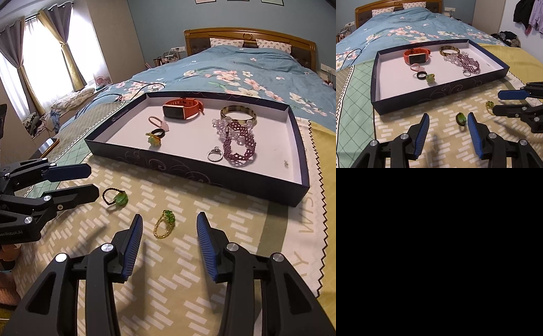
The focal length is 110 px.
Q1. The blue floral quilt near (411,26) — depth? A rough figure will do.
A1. The blue floral quilt near (411,26) sits about 84 cm away.

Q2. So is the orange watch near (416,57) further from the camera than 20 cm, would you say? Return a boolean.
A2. True

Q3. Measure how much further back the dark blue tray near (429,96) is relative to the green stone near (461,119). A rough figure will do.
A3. By about 2 cm.

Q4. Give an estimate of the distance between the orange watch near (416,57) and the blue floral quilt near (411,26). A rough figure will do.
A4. My estimate is 78 cm.

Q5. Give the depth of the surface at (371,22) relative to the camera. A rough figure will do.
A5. 121 cm or so.

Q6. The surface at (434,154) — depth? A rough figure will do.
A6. Approximately 11 cm.

